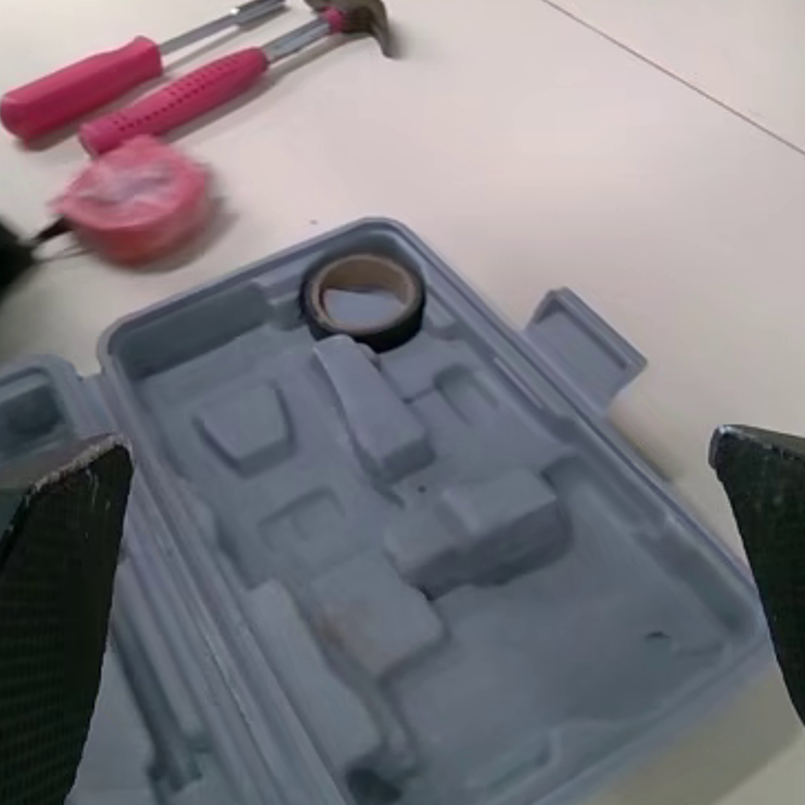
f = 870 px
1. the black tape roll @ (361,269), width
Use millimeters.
44
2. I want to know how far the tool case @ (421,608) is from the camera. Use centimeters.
22.5
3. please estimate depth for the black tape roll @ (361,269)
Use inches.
12.2
